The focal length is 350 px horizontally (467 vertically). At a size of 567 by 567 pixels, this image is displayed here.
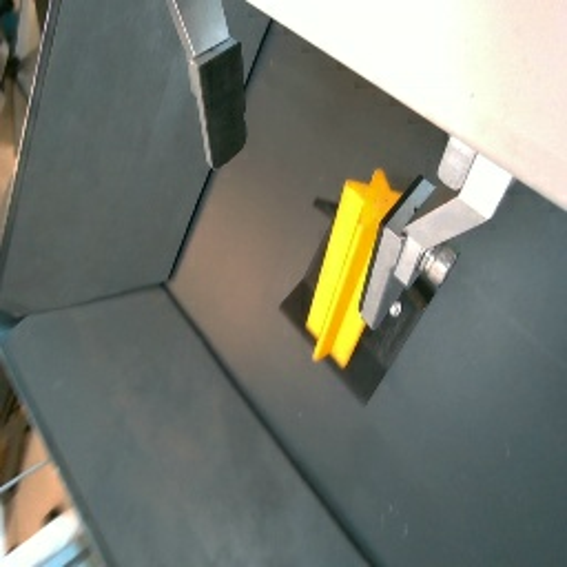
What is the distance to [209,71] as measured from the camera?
13.8 centimetres

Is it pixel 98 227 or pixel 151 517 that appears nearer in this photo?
pixel 151 517

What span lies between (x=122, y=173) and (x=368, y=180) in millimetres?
305

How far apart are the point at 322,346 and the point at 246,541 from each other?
0.197 meters

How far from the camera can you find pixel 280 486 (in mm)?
412

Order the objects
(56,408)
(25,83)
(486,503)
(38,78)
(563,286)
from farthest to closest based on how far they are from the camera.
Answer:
(25,83), (56,408), (38,78), (486,503), (563,286)

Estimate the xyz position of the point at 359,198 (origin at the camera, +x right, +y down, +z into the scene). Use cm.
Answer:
(6.0, -4.6, 25.0)

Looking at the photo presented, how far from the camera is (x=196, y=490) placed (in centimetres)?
40.8

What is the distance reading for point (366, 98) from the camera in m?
0.360

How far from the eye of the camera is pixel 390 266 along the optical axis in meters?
0.112

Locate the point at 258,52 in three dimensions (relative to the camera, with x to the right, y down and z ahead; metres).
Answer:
(-0.023, -0.211, 0.418)

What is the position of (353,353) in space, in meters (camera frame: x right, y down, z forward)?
(0.081, 0.056, 0.367)

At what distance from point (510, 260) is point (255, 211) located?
0.273 meters

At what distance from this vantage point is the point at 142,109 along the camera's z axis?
0.416m

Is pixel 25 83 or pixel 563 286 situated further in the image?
pixel 25 83

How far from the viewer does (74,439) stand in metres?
0.429

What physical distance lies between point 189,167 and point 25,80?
1699 millimetres

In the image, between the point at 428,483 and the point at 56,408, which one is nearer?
the point at 428,483

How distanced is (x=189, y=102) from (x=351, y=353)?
0.963ft

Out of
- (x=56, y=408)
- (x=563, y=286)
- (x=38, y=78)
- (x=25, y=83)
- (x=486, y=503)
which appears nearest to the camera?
(x=563, y=286)

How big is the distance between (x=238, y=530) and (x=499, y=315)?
32.3 centimetres

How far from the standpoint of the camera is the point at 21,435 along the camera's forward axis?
1.050m

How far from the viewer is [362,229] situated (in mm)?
241
